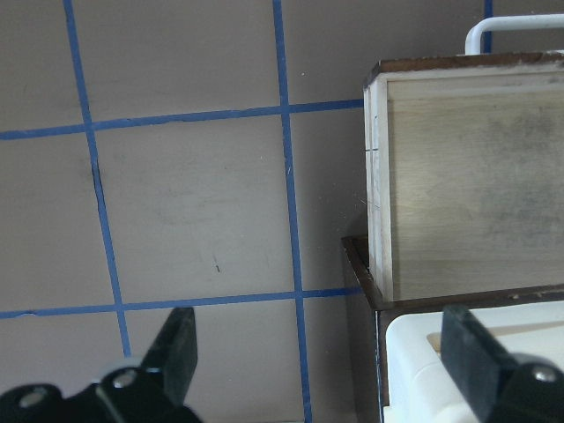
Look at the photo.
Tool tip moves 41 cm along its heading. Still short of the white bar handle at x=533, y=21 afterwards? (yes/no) No
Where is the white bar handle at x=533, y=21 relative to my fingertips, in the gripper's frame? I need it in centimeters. Right 18.6 cm, then up 15.4 cm, then forward 21.9 cm
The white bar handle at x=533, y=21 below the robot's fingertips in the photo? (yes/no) No
